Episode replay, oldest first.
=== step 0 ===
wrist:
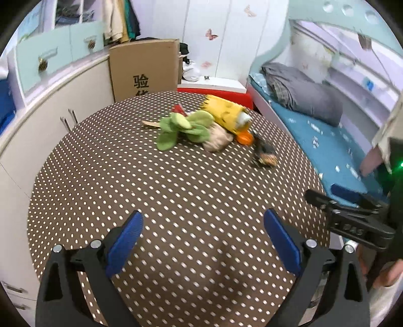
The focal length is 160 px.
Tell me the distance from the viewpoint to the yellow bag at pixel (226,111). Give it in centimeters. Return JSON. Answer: {"value_cm": 25.1}
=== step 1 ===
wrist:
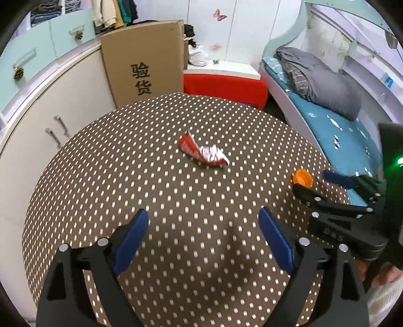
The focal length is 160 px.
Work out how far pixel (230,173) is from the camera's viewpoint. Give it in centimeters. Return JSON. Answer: {"value_cm": 19.3}
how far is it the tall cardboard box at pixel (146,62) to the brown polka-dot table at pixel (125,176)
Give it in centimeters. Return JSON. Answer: {"value_cm": 77.4}
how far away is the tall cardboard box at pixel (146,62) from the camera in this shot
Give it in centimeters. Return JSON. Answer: {"value_cm": 65.2}
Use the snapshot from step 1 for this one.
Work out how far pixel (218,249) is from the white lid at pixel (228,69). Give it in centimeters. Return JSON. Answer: {"value_cm": 137.7}
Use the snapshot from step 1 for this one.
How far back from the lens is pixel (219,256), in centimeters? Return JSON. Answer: {"value_cm": 13.9}
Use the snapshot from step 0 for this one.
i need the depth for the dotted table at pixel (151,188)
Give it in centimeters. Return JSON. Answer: {"value_cm": 20.2}
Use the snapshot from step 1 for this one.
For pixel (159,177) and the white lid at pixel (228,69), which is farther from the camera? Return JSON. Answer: {"value": "white lid at pixel (228,69)"}
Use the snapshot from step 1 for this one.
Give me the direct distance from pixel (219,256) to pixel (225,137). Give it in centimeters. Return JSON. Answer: {"value_cm": 16.3}
